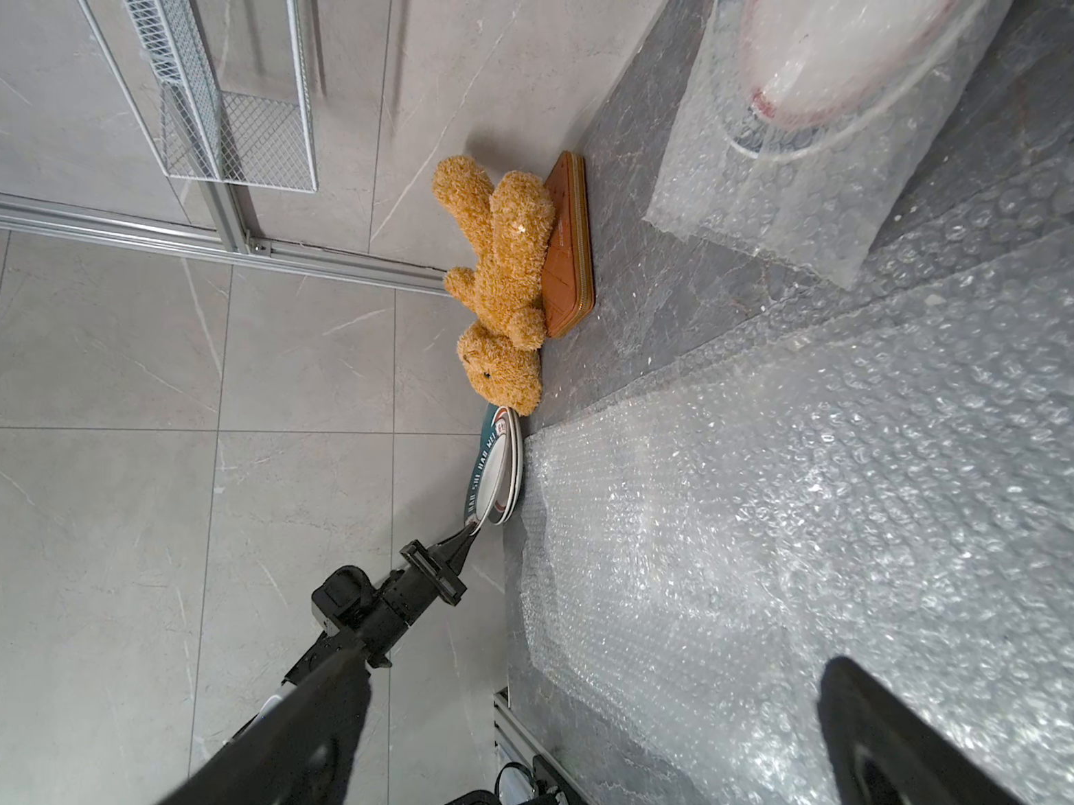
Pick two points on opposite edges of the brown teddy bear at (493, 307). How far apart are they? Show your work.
Physical size ≈ 26.6 cm
Edge pixels: (493, 187), (493, 403)
Apparent size = 403 - 187 = 216 px
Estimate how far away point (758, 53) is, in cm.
29.4
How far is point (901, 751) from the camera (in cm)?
7.0
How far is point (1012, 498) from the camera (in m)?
0.191
